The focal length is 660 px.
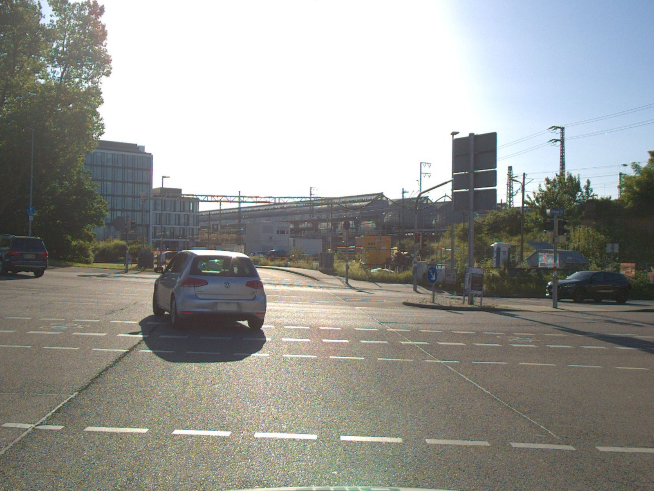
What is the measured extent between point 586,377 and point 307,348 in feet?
13.3

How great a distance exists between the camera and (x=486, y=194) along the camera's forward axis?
2337 cm

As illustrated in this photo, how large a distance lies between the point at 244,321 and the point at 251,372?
3.96 meters

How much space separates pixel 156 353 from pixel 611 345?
330 inches

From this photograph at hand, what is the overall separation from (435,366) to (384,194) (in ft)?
141

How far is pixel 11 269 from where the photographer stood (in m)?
29.6

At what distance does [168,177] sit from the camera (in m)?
52.1

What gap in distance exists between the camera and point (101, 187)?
5546 cm

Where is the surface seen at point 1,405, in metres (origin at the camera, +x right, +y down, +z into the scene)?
(-3.06, 1.43, 6.14)

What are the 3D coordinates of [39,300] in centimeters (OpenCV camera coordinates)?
(-754, 139, 1717)

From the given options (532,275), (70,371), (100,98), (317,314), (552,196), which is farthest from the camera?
(552,196)

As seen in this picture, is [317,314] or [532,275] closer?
[317,314]

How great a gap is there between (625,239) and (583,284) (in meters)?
17.0

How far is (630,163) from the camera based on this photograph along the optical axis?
47.7 metres

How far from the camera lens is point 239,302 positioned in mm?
11567

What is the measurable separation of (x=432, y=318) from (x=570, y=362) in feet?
22.8

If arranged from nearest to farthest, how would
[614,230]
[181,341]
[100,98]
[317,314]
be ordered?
[181,341] → [317,314] → [614,230] → [100,98]

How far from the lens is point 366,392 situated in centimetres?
702

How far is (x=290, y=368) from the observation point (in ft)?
27.9

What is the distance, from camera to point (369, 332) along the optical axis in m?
12.8

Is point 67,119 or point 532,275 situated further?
point 67,119

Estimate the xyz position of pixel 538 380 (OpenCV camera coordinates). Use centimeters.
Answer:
(264, 160, 829)

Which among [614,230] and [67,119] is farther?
[67,119]
